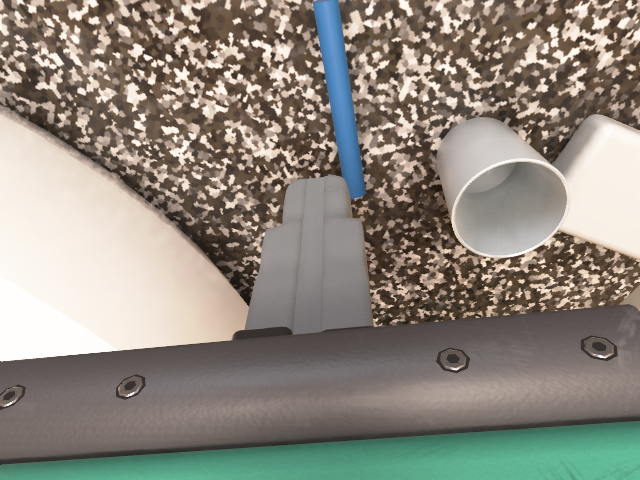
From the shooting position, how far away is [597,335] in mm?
71

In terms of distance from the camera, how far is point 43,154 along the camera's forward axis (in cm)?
29.2

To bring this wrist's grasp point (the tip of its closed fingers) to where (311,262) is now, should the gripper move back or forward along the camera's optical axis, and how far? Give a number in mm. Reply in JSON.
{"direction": "back", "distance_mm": 45}

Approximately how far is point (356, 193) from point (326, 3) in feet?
0.411

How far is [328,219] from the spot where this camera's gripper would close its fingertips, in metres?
0.032

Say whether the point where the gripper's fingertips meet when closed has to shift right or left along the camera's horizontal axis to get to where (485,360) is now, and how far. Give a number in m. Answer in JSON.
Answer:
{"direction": "right", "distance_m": 0.024}

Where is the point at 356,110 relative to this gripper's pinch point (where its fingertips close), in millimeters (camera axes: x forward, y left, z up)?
(158, -25, 75)

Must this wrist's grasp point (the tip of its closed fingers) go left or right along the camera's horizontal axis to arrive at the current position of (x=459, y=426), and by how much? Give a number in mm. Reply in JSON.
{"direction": "right", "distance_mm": 18}

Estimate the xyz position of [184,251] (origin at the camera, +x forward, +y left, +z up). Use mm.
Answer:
(335, 96, -8)

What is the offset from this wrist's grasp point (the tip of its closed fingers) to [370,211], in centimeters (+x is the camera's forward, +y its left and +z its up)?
(20.3, -3.9, 0.9)

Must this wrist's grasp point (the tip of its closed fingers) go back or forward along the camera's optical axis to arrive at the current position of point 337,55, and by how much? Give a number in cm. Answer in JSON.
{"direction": "forward", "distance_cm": 12.5}

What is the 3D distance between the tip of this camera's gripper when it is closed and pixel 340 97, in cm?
16.0

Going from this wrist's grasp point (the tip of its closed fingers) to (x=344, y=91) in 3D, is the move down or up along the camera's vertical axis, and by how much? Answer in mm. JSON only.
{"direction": "up", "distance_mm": 81}

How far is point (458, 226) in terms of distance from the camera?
29.4 cm

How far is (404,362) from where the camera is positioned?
0.072m

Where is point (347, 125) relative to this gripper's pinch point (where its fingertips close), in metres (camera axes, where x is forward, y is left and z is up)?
(0.149, -0.018, 0.063)

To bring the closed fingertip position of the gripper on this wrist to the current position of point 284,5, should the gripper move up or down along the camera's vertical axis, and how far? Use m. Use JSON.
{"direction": "up", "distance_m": 0.129}

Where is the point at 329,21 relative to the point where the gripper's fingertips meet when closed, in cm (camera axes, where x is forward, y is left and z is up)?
(11.4, -0.5, 11.5)

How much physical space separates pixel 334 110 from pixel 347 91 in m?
0.015
